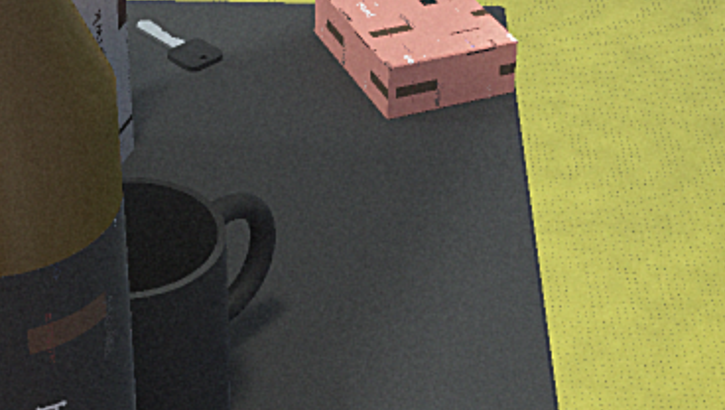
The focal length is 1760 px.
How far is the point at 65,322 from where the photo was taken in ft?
1.61

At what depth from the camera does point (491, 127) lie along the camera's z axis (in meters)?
0.82

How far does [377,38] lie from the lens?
82.2cm

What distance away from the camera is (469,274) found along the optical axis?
725 mm

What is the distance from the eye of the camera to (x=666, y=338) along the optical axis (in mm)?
1780

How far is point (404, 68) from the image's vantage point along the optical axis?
80.5cm
